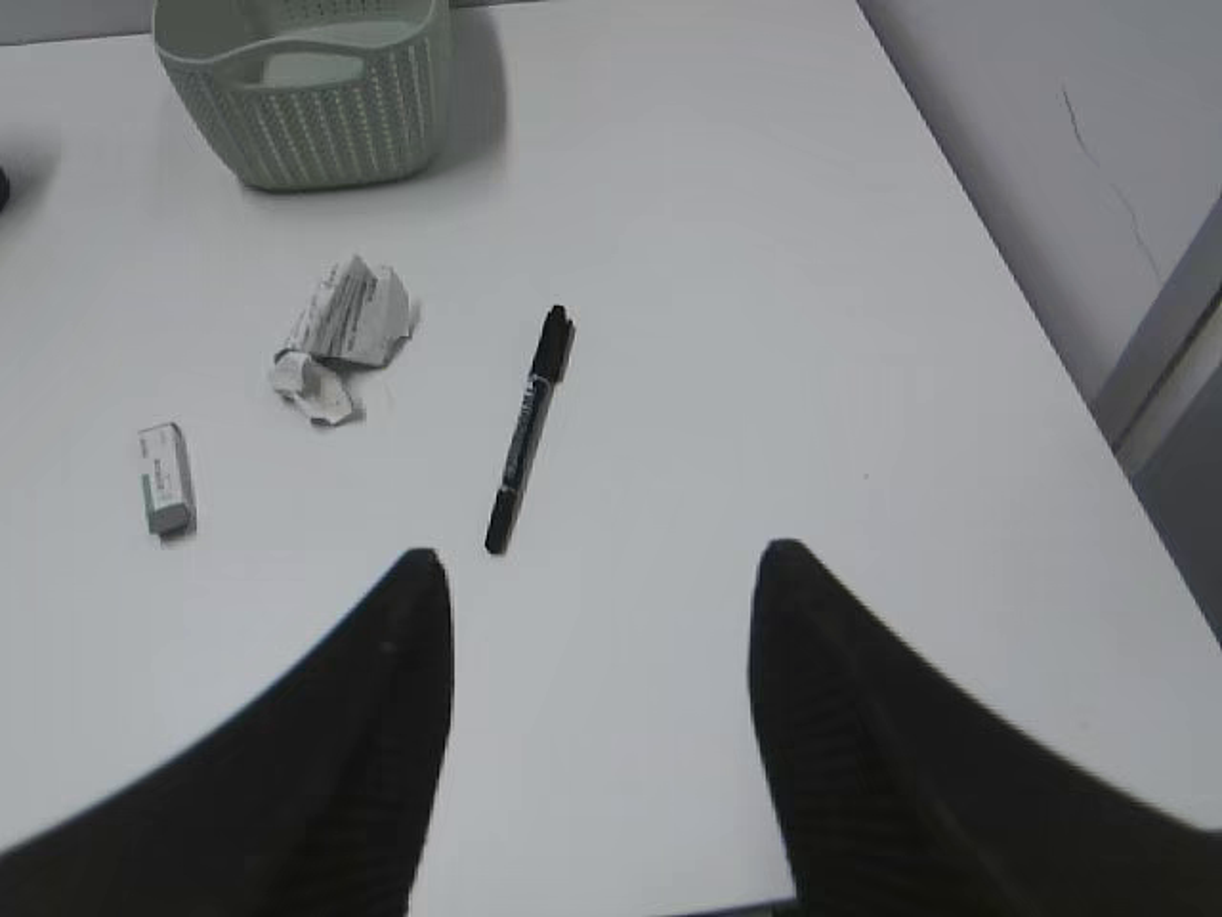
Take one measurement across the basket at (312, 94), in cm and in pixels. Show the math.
Physical size ≈ 13.2 cm
Opposite edges: (180, 95), (445, 95)
Apparent size = 445 - 180 = 265 px
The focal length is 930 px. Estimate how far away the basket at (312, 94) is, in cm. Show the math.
Distance from the camera = focal length · physical size / apparent size = 930 · 13.2 / 265 = 46.3 cm
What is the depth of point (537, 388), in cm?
42.9
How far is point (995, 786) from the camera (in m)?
0.070
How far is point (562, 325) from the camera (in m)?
0.452
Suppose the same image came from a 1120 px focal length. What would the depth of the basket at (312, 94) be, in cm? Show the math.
Distance from the camera = focal length · physical size / apparent size = 1120 · 13.2 / 265 = 55.8 cm
